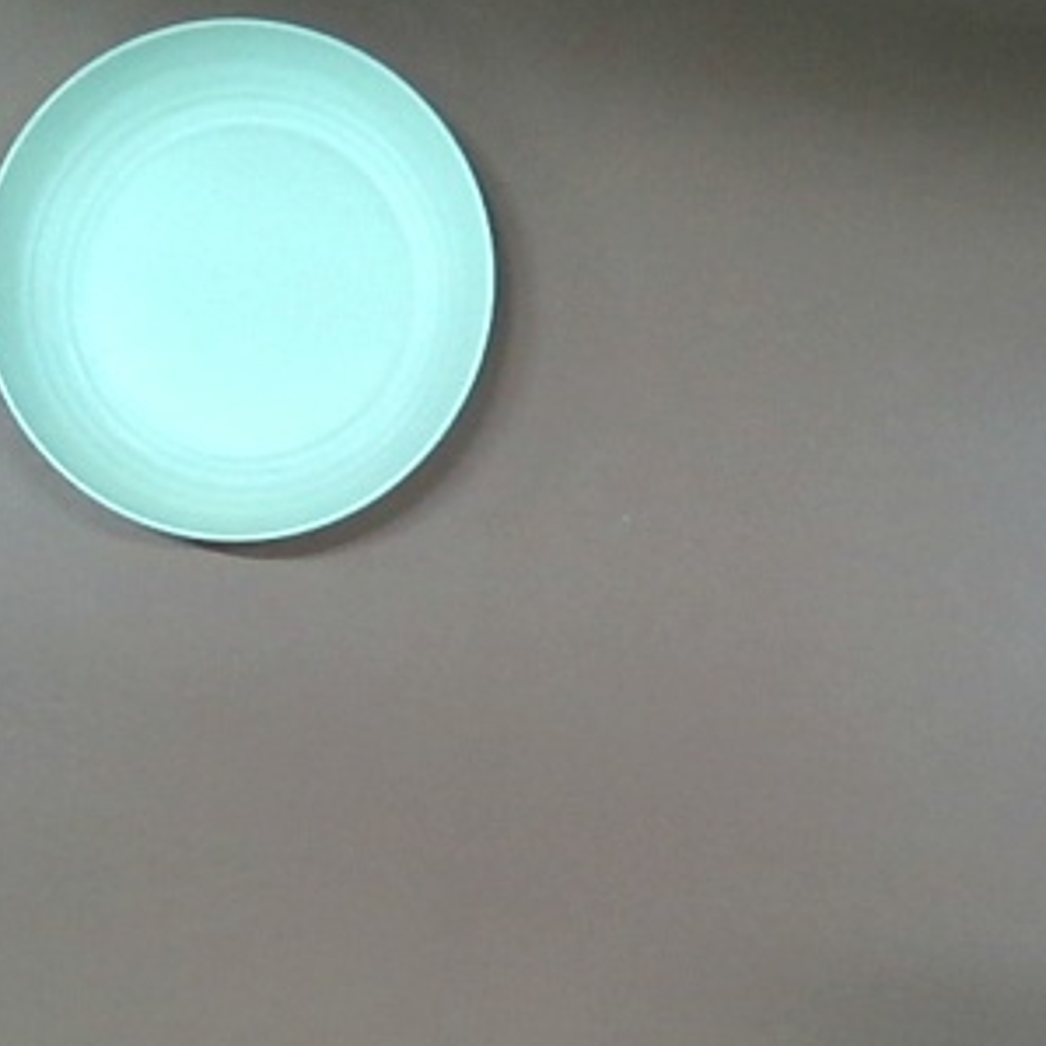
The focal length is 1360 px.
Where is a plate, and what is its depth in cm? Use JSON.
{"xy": [239, 267], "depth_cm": 60.7}
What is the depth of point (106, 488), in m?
0.602
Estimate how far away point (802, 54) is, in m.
0.604
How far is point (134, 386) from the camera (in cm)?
61.0
